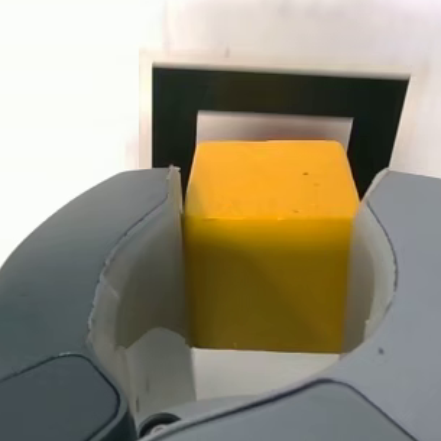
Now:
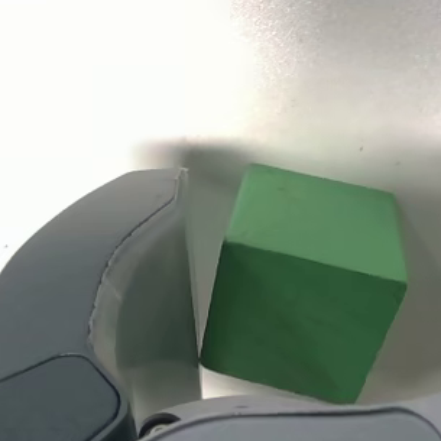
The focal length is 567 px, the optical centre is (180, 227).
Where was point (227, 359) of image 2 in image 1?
moved
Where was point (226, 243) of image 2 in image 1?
moved
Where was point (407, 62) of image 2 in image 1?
out of view
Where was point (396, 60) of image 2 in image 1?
out of view
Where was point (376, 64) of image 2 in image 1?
out of view
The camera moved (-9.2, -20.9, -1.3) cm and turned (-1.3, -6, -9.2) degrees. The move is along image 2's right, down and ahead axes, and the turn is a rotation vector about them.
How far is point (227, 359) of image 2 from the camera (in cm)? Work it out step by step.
Same point in image 1: it moved, so can't triangulate
Depth by eye ≈ 13.4 cm
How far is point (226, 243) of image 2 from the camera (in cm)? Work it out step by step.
Same point in image 1: it moved, so can't triangulate
Depth by eye ≈ 12.1 cm
